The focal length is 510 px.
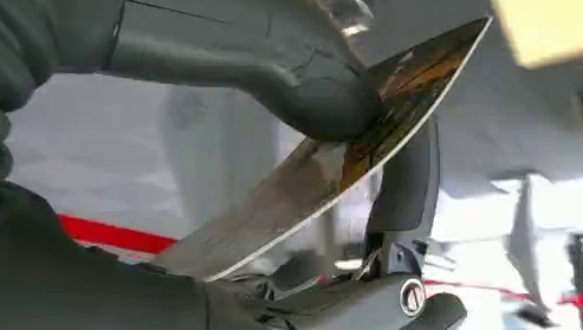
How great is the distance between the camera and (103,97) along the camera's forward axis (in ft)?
7.338

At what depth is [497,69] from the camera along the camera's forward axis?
198.7cm

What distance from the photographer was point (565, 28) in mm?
455

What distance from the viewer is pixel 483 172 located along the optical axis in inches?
125.56

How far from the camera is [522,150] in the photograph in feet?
9.393

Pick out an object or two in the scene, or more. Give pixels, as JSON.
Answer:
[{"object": "card", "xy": [336, 166]}]

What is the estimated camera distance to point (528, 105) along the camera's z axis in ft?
7.584

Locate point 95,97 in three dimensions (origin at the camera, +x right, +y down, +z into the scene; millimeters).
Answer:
(-796, -276, 2237)

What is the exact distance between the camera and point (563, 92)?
7.117 ft

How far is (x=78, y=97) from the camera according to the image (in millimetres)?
2235

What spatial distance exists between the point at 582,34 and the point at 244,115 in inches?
32.07

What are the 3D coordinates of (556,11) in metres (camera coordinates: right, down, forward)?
(0.235, -0.138, 0.431)
